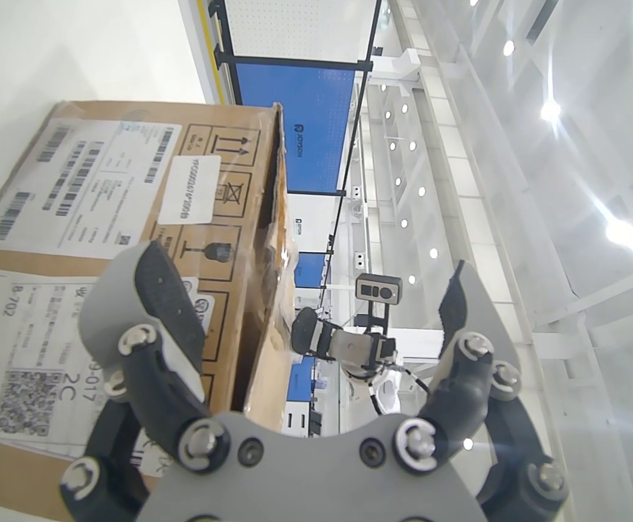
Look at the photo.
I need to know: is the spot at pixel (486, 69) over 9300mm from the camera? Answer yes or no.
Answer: No.
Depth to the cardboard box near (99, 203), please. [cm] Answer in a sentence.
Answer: From where the picture was taken, the cardboard box near (99, 203) is about 15.1cm away.
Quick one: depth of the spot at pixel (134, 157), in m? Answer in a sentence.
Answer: The distance from the camera to the spot at pixel (134, 157) is 0.167m.
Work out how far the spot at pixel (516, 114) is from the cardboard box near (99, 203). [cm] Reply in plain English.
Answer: Straight-line distance, the spot at pixel (516, 114) to the cardboard box near (99, 203): 639.8cm.
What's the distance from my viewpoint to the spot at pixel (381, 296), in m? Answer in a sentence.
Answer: The spot at pixel (381, 296) is at a depth of 0.429m.
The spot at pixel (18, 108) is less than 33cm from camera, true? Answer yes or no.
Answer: Yes.
